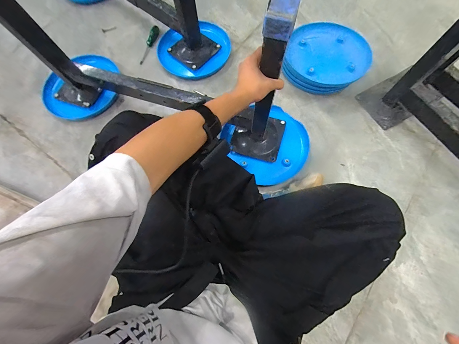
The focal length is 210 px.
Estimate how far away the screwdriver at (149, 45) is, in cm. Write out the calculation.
Edges: (155, 25), (141, 64)
Real span parallel to the image plane: about 17.2 cm
Apparent span = sqrt((155 - 141)^2 + (64 - 25)^2) = 41 px
Depth = focal length * real span / apparent span = 210 * 17.2 / 41 = 88.1 cm
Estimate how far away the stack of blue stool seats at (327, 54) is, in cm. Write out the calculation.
Edges: (283, 59), (372, 59)
Real span parallel to the image plane: about 33.5 cm
Apparent span = 372 - 283 = 89 px
Depth = focal length * real span / apparent span = 210 * 33.5 / 89 = 79.0 cm
